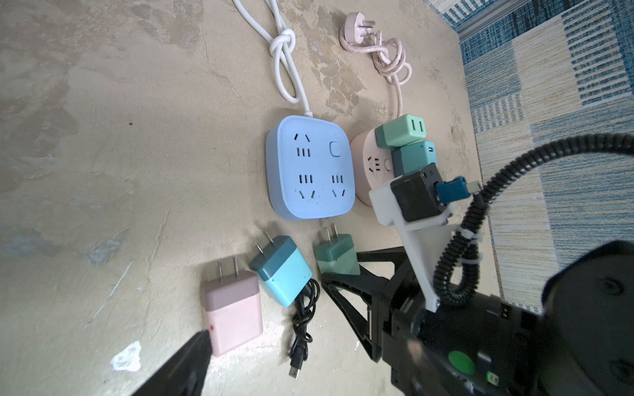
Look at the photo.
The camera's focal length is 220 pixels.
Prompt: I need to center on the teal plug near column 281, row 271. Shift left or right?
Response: Easy: left.

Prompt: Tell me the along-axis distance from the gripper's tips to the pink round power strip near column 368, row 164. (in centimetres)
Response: 19.8 cm in the pointing direction.

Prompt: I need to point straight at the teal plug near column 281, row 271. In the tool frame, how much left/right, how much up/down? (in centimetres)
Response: The alignment correction needed for the teal plug near column 281, row 271 in the end effector's frame is 1.9 cm to the left and 5.6 cm down.

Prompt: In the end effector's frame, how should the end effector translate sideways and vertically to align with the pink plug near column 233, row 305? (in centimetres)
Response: To center the pink plug near column 233, row 305 on the tool axis, the gripper moves 5.2 cm to the left and 5.9 cm down.

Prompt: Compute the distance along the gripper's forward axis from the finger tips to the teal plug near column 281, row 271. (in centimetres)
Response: 8.2 cm forward.

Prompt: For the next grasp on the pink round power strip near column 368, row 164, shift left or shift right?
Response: It's right for the pink round power strip near column 368, row 164.

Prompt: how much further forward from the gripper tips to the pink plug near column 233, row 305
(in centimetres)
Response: The pink plug near column 233, row 305 is 5.2 cm ahead.

